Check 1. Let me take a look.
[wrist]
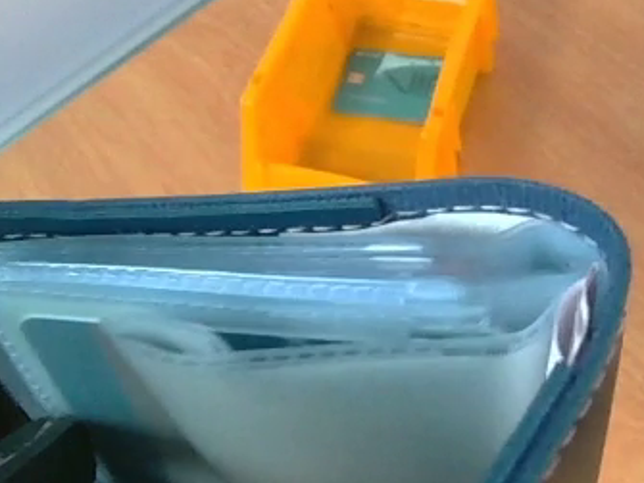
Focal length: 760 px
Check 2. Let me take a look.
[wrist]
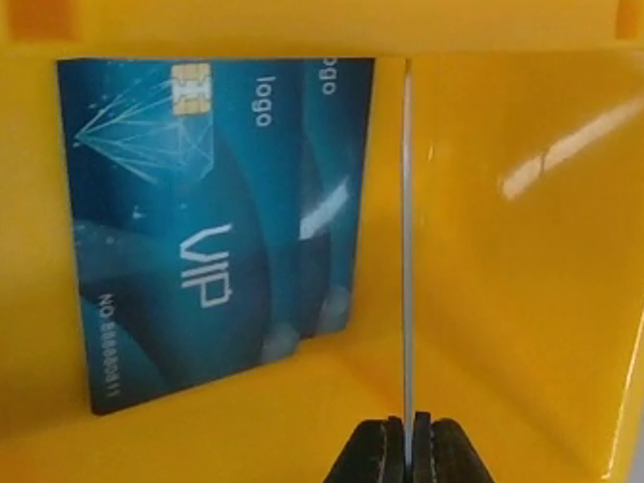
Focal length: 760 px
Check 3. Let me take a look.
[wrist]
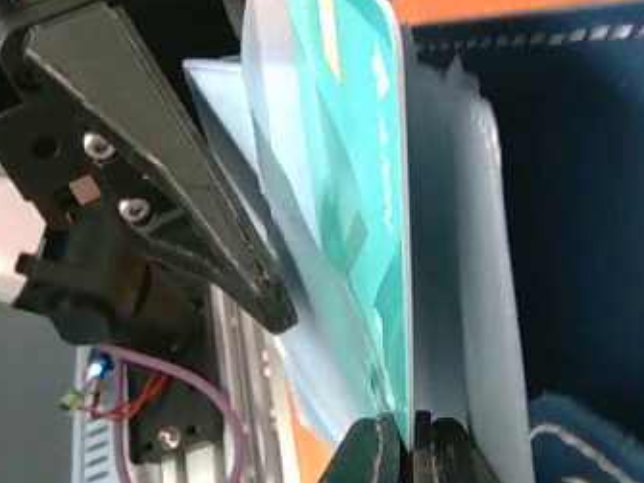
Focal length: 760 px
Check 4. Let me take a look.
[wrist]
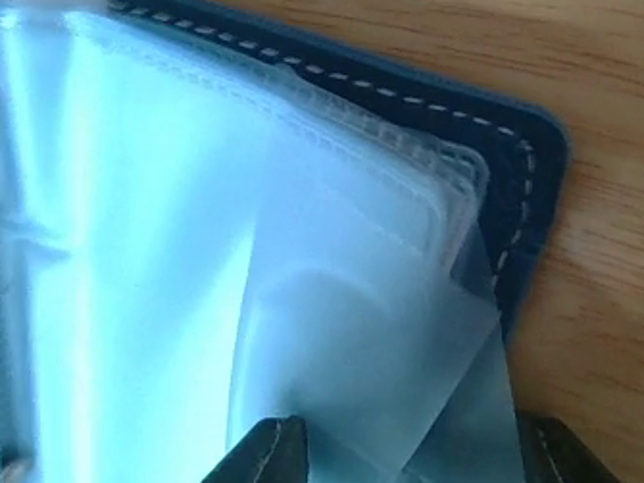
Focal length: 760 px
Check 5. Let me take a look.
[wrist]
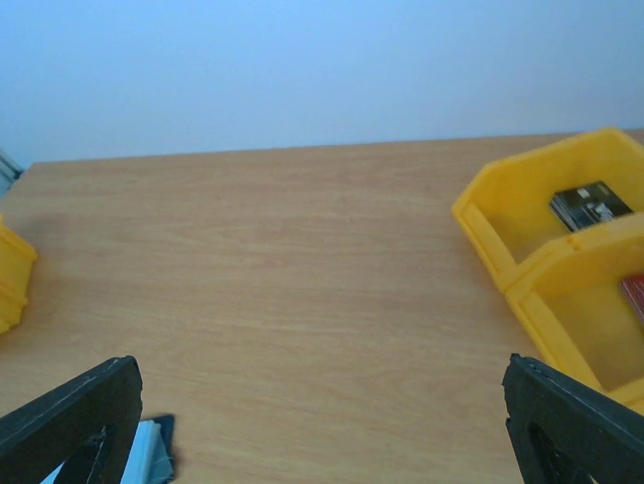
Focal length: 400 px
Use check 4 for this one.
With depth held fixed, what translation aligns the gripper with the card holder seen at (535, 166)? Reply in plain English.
Getting the TCP in line with the card holder seen at (535, 166) takes 13 millimetres to the right and 39 millimetres up.
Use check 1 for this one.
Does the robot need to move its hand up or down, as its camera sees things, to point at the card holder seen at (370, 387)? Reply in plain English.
To face the card holder seen at (370, 387) head-on, the arm should shift in its camera frame up.
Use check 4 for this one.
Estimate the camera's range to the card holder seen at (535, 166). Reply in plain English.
The distance from the camera to the card holder seen at (535, 166) is 80 millimetres.
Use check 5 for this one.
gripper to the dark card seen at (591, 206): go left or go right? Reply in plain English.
Relative to the gripper, the dark card seen at (591, 206) is on the right.
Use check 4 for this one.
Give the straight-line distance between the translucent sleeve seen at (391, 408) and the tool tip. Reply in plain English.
The gap from the gripper tips to the translucent sleeve seen at (391, 408) is around 11 millimetres.
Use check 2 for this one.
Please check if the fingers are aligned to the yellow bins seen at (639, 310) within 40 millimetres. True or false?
False.
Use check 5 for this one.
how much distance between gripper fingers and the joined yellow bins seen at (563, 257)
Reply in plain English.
The gap from the gripper tips to the joined yellow bins seen at (563, 257) is around 312 millimetres.
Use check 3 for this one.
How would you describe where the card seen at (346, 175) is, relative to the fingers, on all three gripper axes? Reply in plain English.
The hand-frame displacement from the fingertips to the card seen at (346, 175) is 8 millimetres to the left, 29 millimetres up and 22 millimetres forward.
